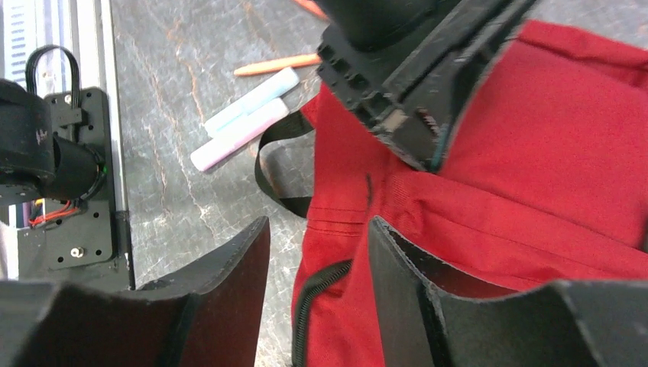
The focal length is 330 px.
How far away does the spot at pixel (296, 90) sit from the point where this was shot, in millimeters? The distance from the camera to the spot at pixel (296, 90) is 382 millimetres.
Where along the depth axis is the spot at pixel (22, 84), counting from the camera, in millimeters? Judging by eye, the spot at pixel (22, 84) is 387 millimetres from the camera.
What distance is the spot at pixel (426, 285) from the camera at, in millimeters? The camera is separated from the spot at pixel (426, 285) by 73 millimetres.
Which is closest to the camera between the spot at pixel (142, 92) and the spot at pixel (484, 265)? Looking at the spot at pixel (142, 92) and the spot at pixel (484, 265), the camera sits closer to the spot at pixel (484, 265).
